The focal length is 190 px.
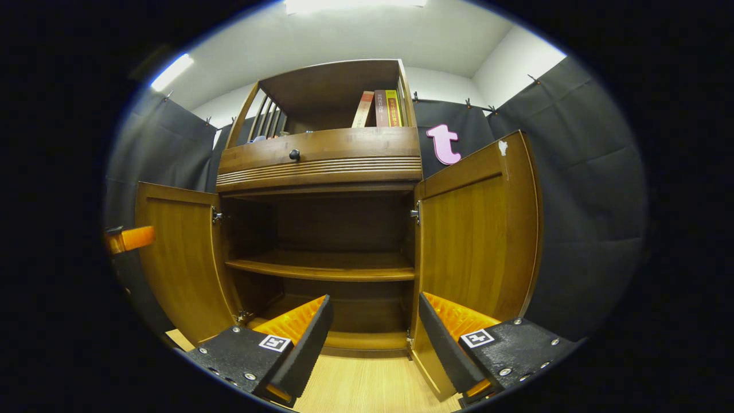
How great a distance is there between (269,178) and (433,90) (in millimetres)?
1930

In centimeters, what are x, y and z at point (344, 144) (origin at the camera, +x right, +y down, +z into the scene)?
(-5.9, -18.1, 41.2)

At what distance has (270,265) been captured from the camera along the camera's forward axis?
47.0 centimetres

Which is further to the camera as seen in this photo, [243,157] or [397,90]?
[397,90]

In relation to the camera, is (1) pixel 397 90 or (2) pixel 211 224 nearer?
(2) pixel 211 224

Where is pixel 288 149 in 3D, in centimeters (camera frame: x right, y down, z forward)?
(-20.6, -17.8, 41.7)

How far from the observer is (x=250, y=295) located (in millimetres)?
522

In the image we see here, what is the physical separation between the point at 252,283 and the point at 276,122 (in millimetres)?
847

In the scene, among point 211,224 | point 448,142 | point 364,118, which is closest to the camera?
point 211,224

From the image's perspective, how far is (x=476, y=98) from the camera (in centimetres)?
145.6

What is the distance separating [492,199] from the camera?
15.8 cm

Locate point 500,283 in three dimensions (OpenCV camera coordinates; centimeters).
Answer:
(12.9, 8.1, 13.2)

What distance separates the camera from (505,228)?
137mm

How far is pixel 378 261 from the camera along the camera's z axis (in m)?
0.56

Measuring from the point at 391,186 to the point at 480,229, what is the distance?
9.85 inches

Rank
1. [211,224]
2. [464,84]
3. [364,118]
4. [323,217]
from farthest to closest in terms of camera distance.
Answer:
[464,84] > [323,217] > [364,118] > [211,224]

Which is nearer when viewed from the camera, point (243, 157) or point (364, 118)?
point (243, 157)

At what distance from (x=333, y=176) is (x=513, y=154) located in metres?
0.35

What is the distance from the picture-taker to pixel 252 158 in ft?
1.37

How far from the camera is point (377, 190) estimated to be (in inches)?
16.42

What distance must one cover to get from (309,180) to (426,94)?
5.822 ft

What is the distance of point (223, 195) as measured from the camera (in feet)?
1.39

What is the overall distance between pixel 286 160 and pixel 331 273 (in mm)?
341
